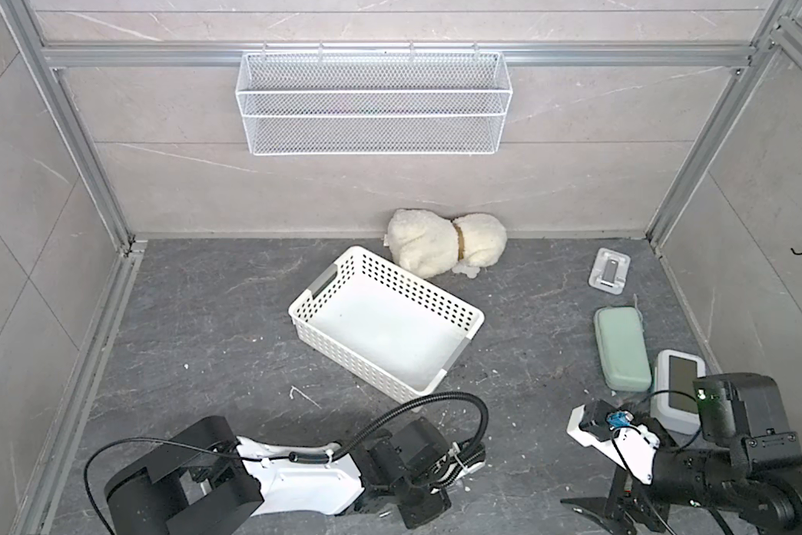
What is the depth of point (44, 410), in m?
0.98
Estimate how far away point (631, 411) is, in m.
0.63
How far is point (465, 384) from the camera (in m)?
1.01
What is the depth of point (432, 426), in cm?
71.9
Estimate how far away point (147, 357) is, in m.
1.04
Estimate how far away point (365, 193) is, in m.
1.19
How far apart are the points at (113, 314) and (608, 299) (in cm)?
100.3
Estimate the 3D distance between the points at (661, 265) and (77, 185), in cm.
124.6
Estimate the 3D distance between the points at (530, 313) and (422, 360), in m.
0.24
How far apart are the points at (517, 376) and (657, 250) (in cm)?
53.9
